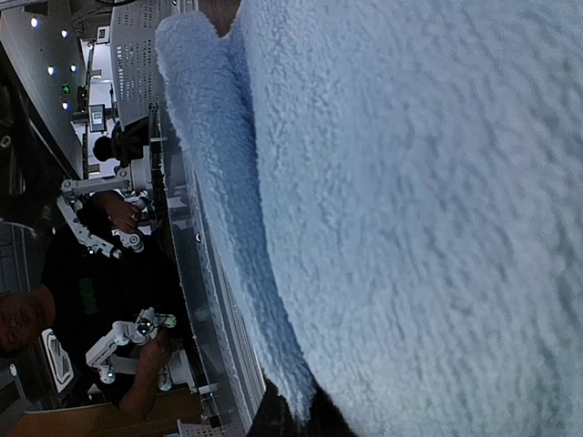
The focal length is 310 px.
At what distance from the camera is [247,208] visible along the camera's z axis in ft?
0.259

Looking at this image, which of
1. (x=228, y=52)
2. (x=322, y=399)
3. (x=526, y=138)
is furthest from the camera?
(x=228, y=52)

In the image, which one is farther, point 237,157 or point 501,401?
point 237,157

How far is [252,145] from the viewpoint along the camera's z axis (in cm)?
8.4

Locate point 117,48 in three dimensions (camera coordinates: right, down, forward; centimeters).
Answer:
(-36.6, -34.6, 49.8)

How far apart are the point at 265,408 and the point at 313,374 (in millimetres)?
15

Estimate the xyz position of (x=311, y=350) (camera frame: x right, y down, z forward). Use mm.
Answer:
(4, 32, 69)

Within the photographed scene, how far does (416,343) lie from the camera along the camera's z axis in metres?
0.047

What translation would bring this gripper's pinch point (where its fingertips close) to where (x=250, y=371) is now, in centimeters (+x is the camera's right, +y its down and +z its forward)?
(-3.5, 5.8, 11.1)

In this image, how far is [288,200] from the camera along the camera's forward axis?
7.1cm

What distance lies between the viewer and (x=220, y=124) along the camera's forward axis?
83 millimetres

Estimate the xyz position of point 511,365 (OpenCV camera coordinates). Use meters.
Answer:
(0.031, 0.022, 0.034)

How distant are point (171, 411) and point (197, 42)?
8.898ft

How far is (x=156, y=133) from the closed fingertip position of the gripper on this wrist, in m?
0.795

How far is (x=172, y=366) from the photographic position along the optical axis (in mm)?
838

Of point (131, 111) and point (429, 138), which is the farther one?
point (131, 111)

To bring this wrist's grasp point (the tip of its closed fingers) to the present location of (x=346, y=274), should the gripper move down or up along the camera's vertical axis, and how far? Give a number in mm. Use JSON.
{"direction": "up", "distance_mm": 43}

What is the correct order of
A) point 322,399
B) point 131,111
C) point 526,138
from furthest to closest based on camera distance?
1. point 131,111
2. point 322,399
3. point 526,138

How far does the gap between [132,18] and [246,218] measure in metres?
0.683

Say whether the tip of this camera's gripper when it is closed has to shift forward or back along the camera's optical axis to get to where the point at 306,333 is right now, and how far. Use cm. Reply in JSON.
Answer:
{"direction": "back", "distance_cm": 2.2}

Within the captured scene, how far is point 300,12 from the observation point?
6.0 cm

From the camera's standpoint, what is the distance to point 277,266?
76 millimetres

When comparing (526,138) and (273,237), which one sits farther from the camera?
(273,237)

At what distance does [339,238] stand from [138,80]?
0.739m

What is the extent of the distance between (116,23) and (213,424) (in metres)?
0.892

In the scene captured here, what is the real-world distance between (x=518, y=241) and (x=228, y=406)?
1.527 feet

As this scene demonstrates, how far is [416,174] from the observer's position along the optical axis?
0.147 feet
